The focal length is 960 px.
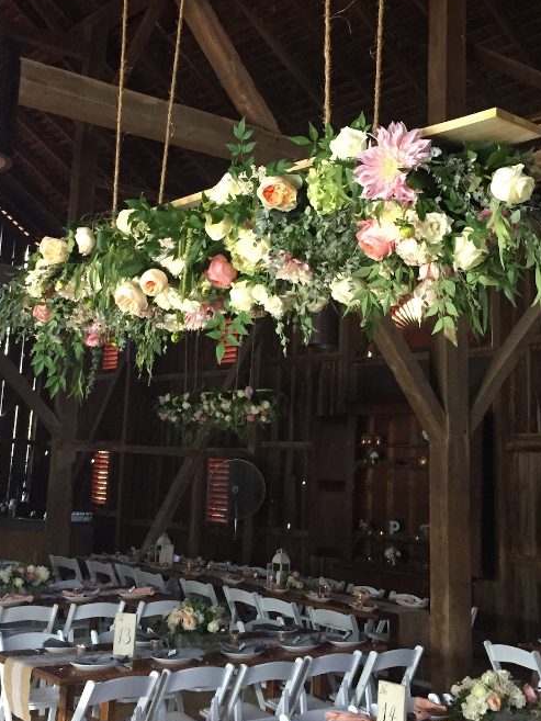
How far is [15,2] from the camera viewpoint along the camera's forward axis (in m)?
11.5

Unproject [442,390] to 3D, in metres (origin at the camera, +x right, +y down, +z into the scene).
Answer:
(1.23, 0.21, 6.90)

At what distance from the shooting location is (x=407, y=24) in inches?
377

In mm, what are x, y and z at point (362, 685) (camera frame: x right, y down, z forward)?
(538, 1900, 5804)

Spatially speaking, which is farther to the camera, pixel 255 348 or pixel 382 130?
pixel 255 348

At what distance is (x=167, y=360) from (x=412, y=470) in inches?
189

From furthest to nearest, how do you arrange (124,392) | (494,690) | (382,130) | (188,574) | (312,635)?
(124,392) → (188,574) → (312,635) → (494,690) → (382,130)

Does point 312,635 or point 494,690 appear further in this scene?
point 312,635

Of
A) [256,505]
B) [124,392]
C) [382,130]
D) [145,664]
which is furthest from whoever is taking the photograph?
[124,392]

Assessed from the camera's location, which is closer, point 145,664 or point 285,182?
point 285,182

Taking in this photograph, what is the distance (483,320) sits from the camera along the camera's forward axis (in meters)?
3.21

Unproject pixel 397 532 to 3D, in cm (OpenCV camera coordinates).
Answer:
(142, 191, 1092)

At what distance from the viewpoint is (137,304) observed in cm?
348

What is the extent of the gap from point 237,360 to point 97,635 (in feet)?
21.8

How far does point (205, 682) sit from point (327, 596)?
3841 millimetres

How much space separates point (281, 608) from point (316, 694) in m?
0.65

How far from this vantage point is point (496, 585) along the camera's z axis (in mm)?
9969

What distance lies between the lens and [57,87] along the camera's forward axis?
5.11 meters

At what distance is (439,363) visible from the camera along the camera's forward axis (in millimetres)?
6990

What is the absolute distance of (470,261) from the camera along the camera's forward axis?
8.92ft

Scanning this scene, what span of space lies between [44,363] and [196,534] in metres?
9.21

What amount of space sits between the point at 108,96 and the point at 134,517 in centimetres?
1014

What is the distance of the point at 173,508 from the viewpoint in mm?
12249
